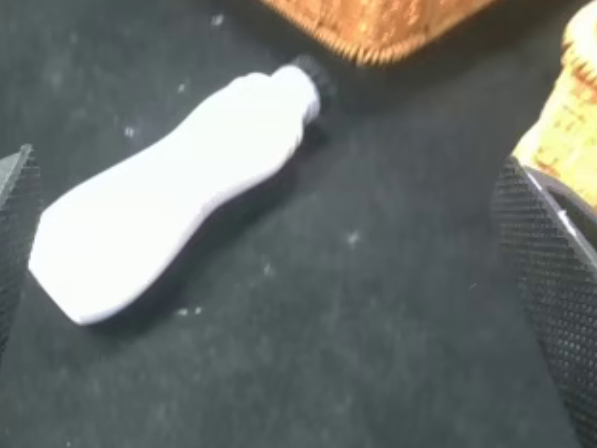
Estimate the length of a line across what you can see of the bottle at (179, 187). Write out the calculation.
True span: about 14.1 cm
Edges: (45, 289), (314, 87)
Apparent span = sqrt((314 - 45)^2 + (289 - 87)^2) = 336 px
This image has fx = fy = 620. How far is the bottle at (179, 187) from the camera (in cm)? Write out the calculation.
Depth = focal length * true span / apparent span = 620 * 14.1 / 336 = 26.0 cm
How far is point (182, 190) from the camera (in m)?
0.241
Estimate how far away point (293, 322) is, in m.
0.235
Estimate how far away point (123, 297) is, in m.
0.226
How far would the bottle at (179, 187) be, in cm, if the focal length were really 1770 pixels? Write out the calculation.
Depth = focal length * true span / apparent span = 1770 * 14.1 / 336 = 74.3 cm
